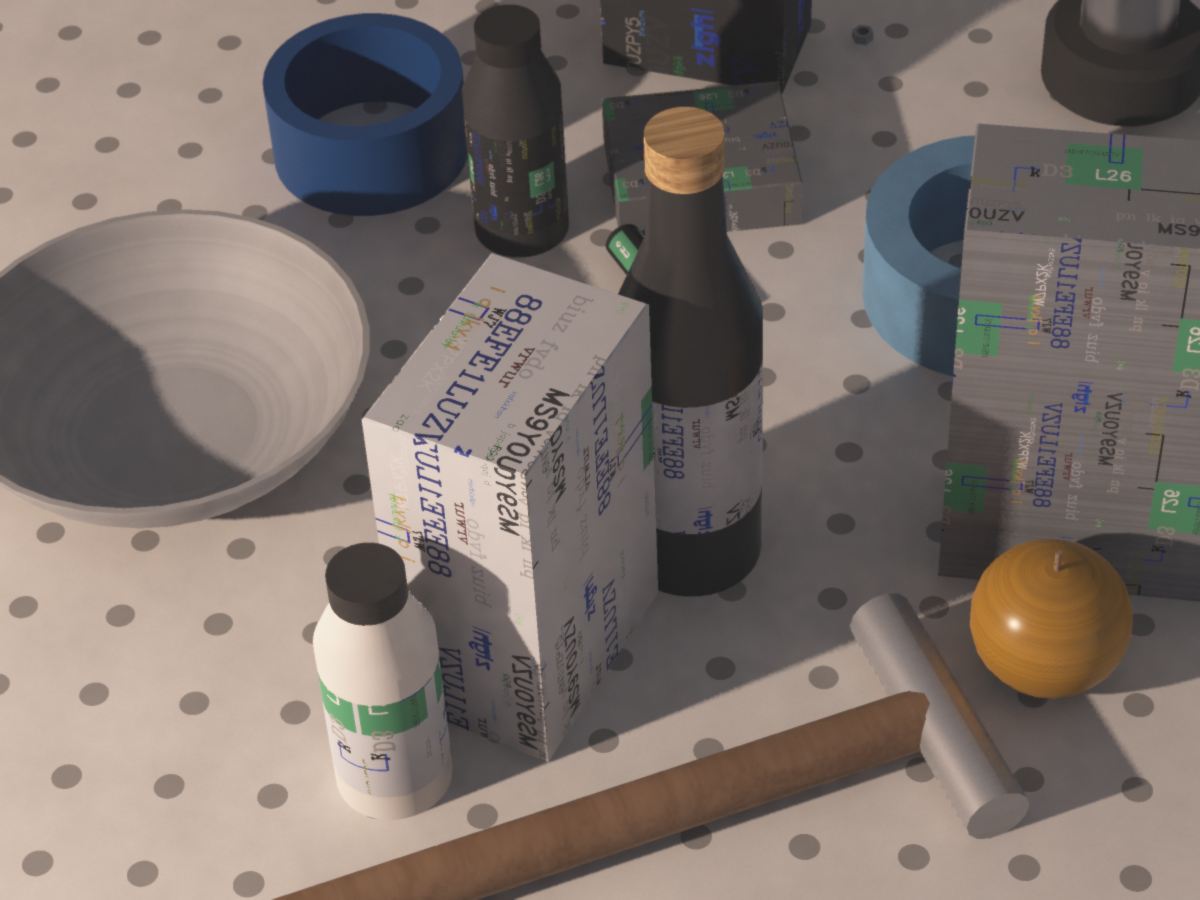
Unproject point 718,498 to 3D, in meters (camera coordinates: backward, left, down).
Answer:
(-1.167, -0.049, 0.020)

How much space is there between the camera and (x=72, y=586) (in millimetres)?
1225

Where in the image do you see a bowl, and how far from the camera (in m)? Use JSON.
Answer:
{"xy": [171, 366], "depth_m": 1.310}

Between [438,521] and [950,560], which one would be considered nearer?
[438,521]

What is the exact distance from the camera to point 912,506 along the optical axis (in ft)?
4.067

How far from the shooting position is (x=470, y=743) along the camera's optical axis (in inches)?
45.64

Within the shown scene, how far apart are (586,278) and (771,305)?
89mm

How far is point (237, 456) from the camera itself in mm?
1269

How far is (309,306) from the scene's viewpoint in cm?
129.7

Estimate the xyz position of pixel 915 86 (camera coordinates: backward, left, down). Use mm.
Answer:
(-1435, -159, -183)

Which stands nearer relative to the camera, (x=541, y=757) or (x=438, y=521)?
(x=438, y=521)

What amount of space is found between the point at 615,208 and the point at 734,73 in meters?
0.112

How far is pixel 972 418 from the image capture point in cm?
113.9

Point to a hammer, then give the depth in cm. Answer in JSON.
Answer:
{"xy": [734, 780], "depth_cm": 111.3}

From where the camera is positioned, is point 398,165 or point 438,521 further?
point 398,165

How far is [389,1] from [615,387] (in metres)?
0.480

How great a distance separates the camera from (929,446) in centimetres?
126.4

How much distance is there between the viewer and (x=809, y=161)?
1398 millimetres

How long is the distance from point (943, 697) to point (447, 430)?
23.7cm
